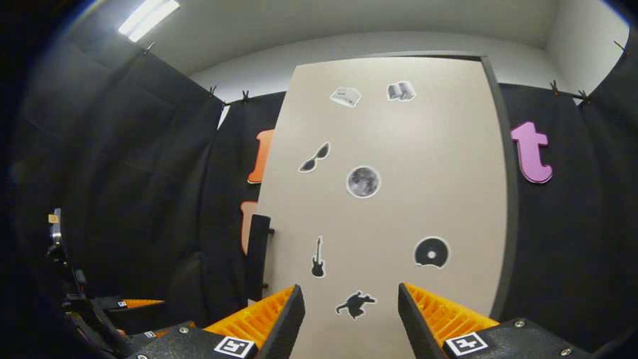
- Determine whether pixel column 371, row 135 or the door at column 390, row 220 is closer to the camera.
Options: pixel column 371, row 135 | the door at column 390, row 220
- the door at column 390, row 220
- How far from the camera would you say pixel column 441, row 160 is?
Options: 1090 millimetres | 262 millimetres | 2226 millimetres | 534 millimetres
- 262 millimetres
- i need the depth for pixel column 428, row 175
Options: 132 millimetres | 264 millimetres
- 264 millimetres
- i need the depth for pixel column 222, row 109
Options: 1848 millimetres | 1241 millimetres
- 1241 millimetres
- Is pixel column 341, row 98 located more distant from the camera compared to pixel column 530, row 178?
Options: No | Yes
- No
